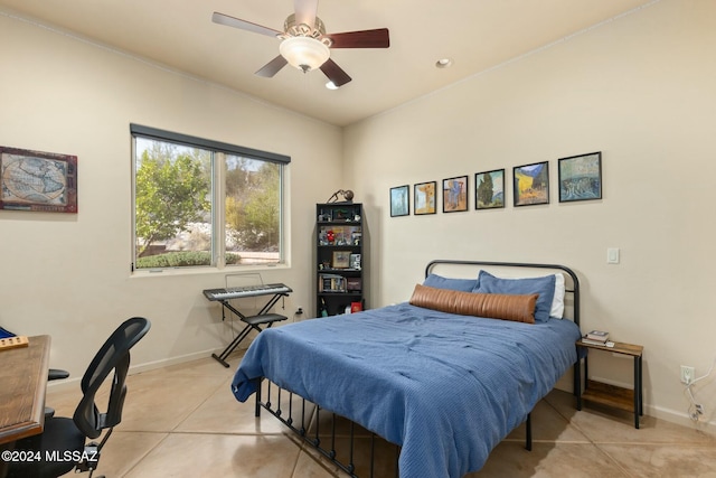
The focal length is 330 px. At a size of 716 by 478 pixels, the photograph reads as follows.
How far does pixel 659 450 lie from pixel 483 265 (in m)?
1.79

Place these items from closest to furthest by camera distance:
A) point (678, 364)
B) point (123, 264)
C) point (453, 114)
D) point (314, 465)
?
point (314, 465)
point (678, 364)
point (123, 264)
point (453, 114)

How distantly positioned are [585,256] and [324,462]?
8.33ft

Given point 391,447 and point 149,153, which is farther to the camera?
point 149,153

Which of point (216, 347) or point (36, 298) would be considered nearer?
point (36, 298)

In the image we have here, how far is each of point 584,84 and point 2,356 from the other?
13.7 ft

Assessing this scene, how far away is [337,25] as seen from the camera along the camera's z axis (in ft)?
8.74

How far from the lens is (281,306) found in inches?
168

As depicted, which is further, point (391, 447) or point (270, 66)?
point (270, 66)

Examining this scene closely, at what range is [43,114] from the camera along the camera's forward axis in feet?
8.87

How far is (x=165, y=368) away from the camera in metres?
3.30

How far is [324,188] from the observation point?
4.82 meters

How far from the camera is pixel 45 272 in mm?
2705

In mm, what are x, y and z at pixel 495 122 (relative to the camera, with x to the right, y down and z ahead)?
(1393, -1183, 3320)

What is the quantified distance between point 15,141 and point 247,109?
2.12 meters

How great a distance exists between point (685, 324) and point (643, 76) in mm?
1846

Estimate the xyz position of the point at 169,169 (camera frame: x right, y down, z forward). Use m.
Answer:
(-2.03, -0.75, 3.52)

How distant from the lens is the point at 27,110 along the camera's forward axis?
2641 mm

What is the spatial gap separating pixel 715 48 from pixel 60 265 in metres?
5.21

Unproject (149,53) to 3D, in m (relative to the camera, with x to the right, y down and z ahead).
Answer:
(-2.00, -1.78, 3.12)

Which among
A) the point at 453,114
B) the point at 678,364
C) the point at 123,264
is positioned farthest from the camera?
the point at 453,114

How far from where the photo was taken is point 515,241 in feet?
10.4

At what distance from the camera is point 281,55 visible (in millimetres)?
2242
